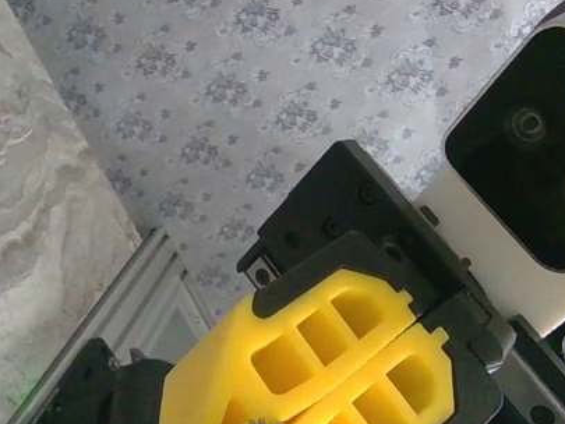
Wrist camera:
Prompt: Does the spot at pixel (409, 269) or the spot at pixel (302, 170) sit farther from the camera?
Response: spot at pixel (302, 170)

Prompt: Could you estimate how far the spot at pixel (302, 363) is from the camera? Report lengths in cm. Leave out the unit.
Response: 11.0

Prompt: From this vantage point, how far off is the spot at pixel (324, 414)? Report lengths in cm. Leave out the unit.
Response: 10.6

